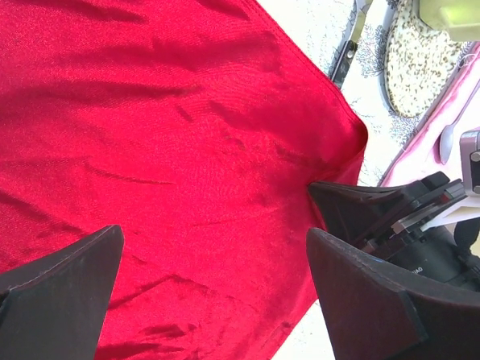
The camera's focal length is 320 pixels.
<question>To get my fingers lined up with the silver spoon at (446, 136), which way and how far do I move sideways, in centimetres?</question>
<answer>right by 29.1 centimetres</answer>
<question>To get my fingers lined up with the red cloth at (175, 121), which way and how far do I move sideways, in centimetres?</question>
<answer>left by 3.4 centimetres</answer>
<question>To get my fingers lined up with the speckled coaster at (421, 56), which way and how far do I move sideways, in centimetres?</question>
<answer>right by 22.8 centimetres</answer>
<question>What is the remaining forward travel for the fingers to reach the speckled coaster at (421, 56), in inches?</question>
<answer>10.3 inches</answer>
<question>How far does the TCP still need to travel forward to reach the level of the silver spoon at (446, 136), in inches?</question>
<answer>9.1 inches</answer>
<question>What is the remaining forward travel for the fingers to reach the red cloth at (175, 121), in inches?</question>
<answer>5.4 inches</answer>
